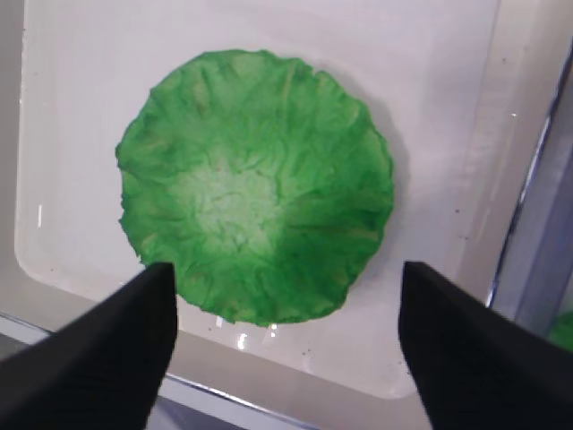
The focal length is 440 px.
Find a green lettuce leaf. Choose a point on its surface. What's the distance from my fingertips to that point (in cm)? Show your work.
Where the fingertips would meet: at (287, 290), depth ≈ 12.2 cm
Green lettuce leaf: at (255, 167), depth ≈ 18.6 cm
Forward = object depth − fingertip depth = 18.6 − 12.2 = 6.4 cm
Right of the fingertips ≈ -1.4 cm
Down from the fingertips ≈ -3.9 cm
Distance = √(forward² + right² + down²) = √(6.4² + (-1.4)² + (-3.9)²) = 7.6 cm
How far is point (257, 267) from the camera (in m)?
0.191
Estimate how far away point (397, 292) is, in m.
0.198
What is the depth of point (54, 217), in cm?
24.3
